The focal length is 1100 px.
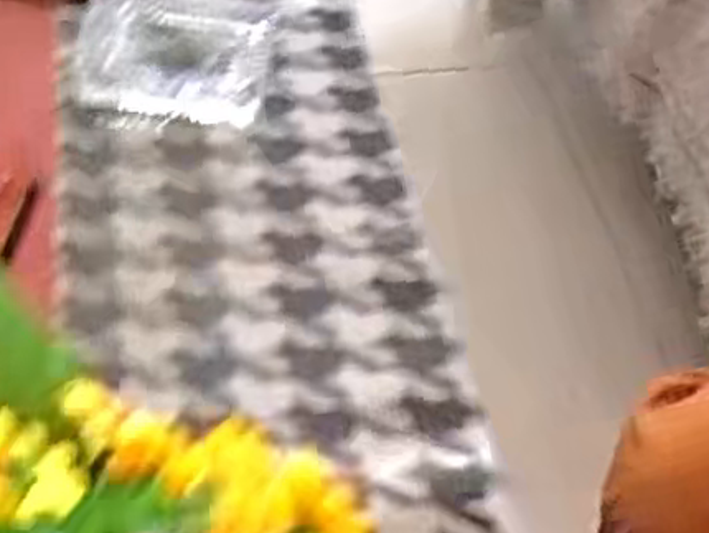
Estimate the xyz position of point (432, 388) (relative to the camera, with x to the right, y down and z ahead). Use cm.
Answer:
(3.3, 5.2, 48.6)

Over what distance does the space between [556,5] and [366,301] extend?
72.3cm

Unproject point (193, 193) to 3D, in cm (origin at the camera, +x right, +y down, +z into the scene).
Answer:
(-7.8, -3.5, 52.8)

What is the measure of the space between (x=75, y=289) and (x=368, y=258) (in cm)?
13.7

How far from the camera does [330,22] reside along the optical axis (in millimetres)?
616

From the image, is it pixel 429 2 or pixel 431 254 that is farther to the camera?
pixel 429 2

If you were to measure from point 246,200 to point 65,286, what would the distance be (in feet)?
0.328

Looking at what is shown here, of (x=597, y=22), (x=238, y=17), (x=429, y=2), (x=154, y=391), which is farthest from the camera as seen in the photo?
(x=429, y=2)

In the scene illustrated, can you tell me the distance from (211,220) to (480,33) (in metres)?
0.758

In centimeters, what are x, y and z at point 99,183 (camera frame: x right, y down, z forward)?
(-12.4, -4.0, 52.5)

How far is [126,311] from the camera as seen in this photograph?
0.486 meters

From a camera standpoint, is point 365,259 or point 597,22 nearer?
point 365,259

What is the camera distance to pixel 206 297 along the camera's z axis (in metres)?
0.494

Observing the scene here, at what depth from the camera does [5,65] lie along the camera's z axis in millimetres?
617

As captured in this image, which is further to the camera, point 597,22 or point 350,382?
point 597,22

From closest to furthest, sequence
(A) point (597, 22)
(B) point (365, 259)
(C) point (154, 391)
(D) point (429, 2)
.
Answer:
(C) point (154, 391) → (B) point (365, 259) → (A) point (597, 22) → (D) point (429, 2)

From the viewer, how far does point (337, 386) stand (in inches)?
18.98

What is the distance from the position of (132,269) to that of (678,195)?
0.644 meters

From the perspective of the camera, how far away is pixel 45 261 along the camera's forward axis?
48.9cm

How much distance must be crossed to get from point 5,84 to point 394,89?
68.1cm

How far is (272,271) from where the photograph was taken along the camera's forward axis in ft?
1.669

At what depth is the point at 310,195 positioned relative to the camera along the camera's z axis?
0.538 meters

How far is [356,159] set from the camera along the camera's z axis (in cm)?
55.5
